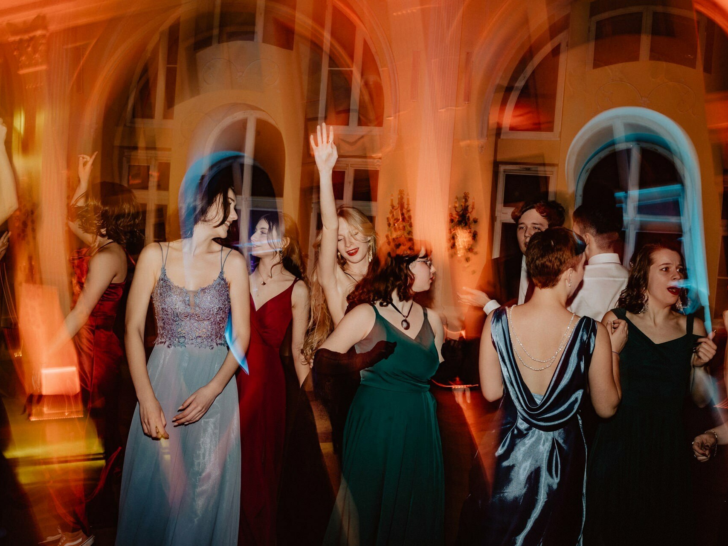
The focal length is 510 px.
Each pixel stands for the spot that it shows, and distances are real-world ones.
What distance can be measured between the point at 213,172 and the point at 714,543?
277cm

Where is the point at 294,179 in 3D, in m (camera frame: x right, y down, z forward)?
(-0.32, -0.43, 2.34)

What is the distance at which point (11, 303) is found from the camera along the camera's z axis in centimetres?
250

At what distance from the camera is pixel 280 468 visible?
232cm

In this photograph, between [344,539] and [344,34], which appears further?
[344,34]

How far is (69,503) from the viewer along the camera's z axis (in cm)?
240

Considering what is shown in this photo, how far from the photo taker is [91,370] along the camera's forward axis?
2412mm

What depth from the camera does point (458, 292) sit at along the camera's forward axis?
8.09 feet

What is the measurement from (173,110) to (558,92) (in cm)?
188

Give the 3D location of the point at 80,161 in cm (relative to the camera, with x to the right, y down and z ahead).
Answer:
(-136, -53, 246)

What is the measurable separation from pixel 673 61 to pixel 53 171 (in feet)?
9.99

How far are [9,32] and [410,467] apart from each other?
9.18ft

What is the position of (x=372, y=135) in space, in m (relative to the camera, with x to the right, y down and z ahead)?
(0.04, -0.67, 2.47)

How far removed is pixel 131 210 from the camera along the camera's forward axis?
7.74 ft

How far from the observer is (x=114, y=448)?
2435 millimetres

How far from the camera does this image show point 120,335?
95.6 inches

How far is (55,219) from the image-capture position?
2463 mm

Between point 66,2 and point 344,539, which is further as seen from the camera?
point 66,2

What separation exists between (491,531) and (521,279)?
112 centimetres

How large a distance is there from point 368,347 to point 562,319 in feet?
2.44
